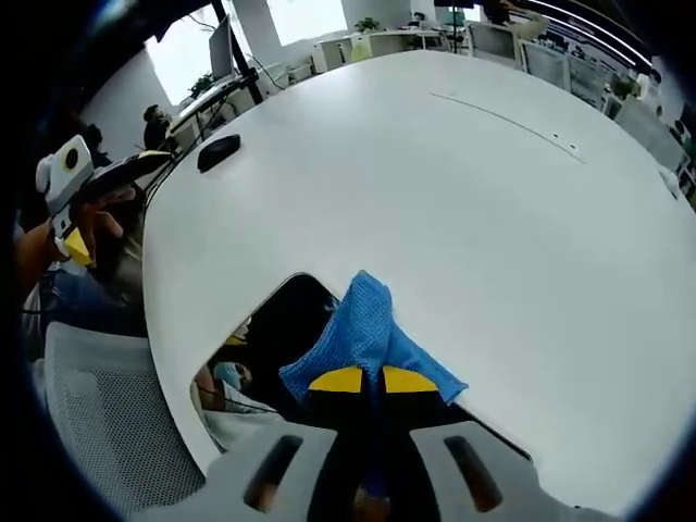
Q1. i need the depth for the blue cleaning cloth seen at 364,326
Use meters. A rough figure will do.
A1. 0.11 m

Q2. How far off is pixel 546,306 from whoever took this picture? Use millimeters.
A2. 125 mm

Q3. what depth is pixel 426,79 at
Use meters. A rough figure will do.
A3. 0.39 m

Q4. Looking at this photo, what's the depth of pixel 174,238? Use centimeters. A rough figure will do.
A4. 25 cm

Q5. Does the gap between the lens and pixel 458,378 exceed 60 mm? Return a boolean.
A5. true

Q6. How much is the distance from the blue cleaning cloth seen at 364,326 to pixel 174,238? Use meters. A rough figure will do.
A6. 0.32 m

